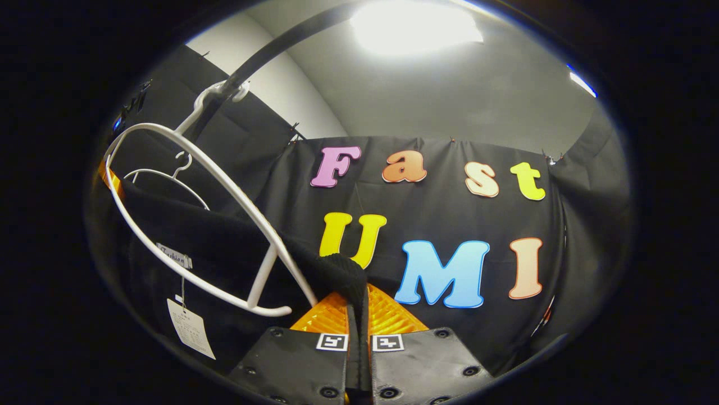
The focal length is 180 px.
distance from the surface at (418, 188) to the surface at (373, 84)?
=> 176 cm
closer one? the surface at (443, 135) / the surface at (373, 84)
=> the surface at (373, 84)
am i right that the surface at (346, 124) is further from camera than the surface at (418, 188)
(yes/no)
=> yes
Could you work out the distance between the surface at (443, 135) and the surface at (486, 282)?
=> 228 cm
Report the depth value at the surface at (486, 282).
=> 48 cm
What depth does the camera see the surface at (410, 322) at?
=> 8 cm
